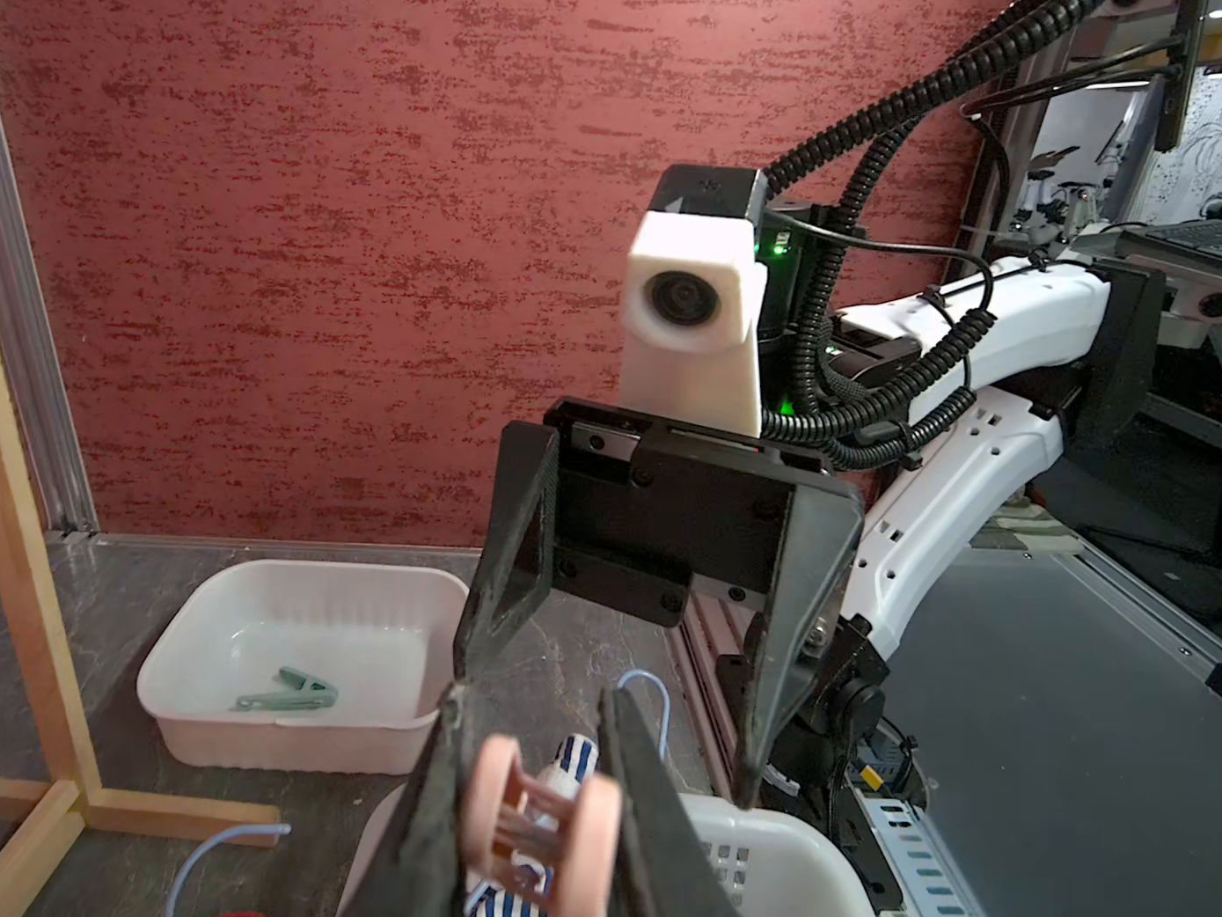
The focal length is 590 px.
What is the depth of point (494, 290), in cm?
66.1
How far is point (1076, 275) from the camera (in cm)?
39.4
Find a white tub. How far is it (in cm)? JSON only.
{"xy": [362, 624], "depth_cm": 57.2}
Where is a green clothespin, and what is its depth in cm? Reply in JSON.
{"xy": [309, 693], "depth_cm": 49.7}
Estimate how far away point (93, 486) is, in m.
0.74
